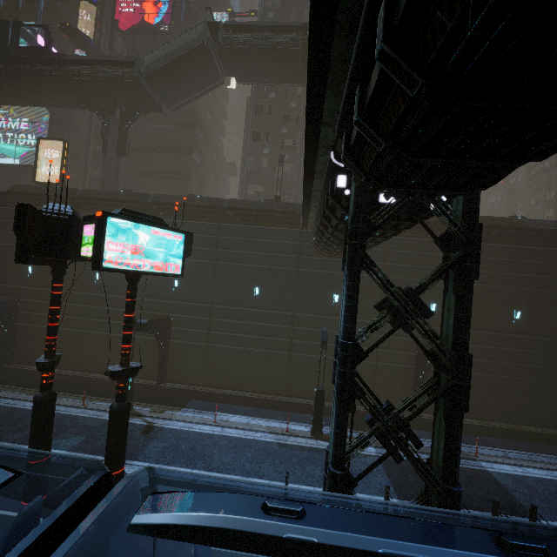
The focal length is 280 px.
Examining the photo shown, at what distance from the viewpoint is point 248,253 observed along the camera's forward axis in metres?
20.1

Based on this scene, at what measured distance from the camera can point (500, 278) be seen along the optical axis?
1878 centimetres

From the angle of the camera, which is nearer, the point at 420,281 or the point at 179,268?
the point at 420,281

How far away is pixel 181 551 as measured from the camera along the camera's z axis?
26.3 feet

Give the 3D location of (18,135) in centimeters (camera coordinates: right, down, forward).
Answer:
(-3087, -1701, 3309)

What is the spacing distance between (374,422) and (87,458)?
11881 millimetres

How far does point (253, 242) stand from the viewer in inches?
791

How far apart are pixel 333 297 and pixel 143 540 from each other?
50.5 feet

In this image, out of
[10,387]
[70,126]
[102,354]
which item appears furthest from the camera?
[70,126]

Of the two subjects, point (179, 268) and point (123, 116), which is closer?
point (179, 268)

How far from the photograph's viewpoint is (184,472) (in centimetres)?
1125

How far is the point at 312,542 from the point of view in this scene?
3115 mm

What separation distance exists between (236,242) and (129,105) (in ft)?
56.4

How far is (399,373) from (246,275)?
12584mm

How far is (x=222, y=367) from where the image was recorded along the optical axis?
20250 mm

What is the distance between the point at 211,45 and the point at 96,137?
61.7ft

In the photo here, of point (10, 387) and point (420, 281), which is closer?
point (420, 281)

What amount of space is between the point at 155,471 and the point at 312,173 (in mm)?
13168

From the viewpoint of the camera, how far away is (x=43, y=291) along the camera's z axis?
2120cm

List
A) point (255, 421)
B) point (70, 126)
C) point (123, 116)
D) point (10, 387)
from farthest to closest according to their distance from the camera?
point (70, 126) → point (123, 116) → point (10, 387) → point (255, 421)

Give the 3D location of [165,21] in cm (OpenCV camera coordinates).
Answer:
(-1239, -2828, 3062)

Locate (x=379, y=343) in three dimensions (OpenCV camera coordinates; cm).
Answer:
(237, 153, 656)

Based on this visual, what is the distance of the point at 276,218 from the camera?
20469 mm
